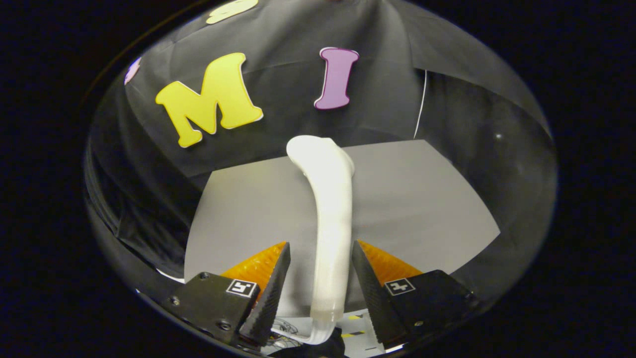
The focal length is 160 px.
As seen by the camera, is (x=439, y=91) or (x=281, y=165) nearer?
(x=281, y=165)

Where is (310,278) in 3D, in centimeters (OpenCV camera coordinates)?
(-1.3, 12.7, 14.9)

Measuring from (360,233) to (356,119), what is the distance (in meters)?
0.598

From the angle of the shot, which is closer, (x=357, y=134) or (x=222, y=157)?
(x=222, y=157)

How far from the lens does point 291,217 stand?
8.54 inches

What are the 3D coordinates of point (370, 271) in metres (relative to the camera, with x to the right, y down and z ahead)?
(0.034, 0.073, 0.092)

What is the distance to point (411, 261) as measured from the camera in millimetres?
151

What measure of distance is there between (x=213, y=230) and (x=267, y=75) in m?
0.526

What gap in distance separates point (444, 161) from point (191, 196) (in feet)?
1.792

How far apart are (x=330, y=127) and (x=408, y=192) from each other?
51.2 cm

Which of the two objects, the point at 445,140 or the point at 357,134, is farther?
the point at 357,134

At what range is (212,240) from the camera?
0.181 m

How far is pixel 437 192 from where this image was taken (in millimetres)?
230

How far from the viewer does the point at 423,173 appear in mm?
270

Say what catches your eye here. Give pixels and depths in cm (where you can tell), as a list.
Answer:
- steamer (329, 219)
- grey bench (422, 199): 22.4 cm

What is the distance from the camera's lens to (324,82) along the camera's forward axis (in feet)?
1.565

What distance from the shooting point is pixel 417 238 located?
17.4 centimetres

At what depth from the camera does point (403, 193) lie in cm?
23.8
